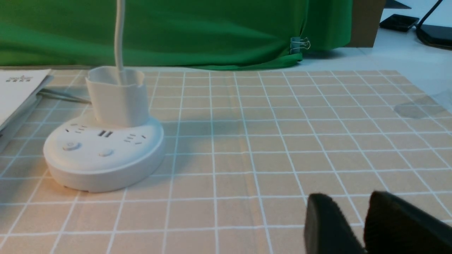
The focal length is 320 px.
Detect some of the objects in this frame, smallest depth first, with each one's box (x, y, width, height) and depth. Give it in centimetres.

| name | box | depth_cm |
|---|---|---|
| white round electronic device | [43, 113, 122, 79] | 34.8 |
| white paper stack | [0, 69, 50, 83] | 44.9 |
| green cloth | [0, 0, 352, 70] | 61.3 |
| binder clip | [289, 37, 22, 17] | 62.9 |
| brown cardboard box | [346, 0, 40, 47] | 72.3 |
| black electronic device | [416, 0, 36, 50] | 81.1 |
| black electronic device | [380, 14, 39, 18] | 91.4 |

